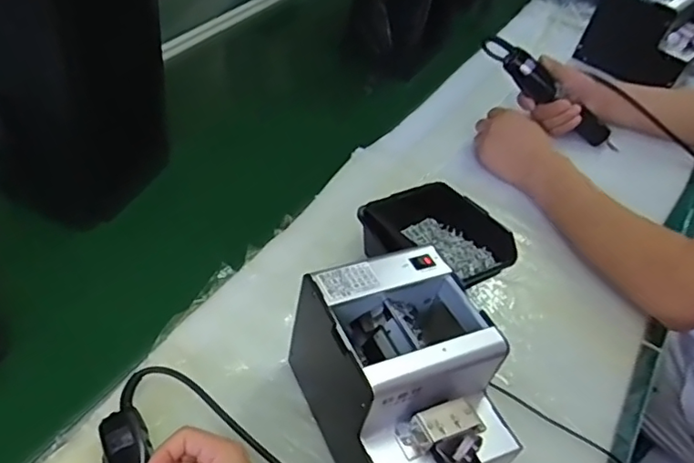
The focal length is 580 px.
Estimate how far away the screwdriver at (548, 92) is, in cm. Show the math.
Opposite edges: (493, 35), (616, 151)
True size across the line of sight ≈ 26.0 cm
Size in pixels = √((616 - 493)² + (151 - 35)²) = 169 px
Depth = focal length × true size / size in pixels = 580 × 26.0 / 169 = 89.2 cm
